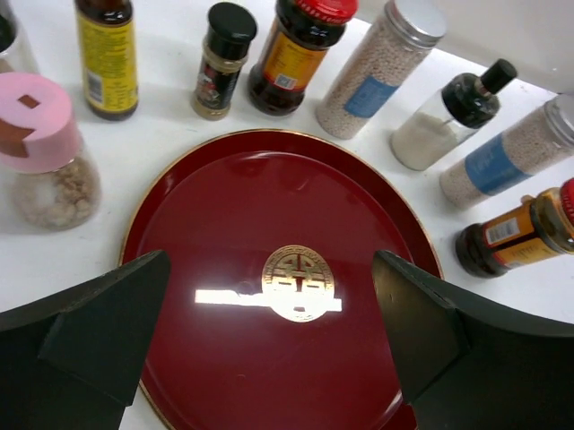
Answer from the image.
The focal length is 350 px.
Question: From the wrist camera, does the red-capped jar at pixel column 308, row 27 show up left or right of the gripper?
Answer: right

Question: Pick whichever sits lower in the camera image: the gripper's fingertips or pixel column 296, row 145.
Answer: The gripper's fingertips.

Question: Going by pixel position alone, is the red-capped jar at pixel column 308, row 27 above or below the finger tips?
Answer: Above.

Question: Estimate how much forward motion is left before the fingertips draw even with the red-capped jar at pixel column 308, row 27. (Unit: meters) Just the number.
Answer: 0.228

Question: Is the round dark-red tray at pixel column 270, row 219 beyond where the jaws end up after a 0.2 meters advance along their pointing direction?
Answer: No.

